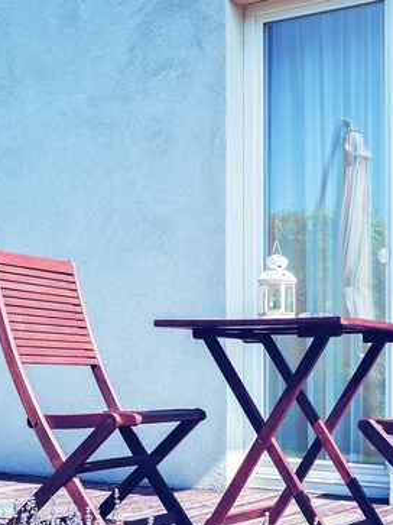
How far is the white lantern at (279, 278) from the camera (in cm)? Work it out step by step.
Opposite edges: (277, 240), (277, 317)
Actual size ≈ 29.5 cm
Apparent size = 317 − 240 = 77 px
Focal length ≈ 950 px
Distance = focal length × actual size / apparent size = 950 × 29.5 / 77 = 364.0 cm
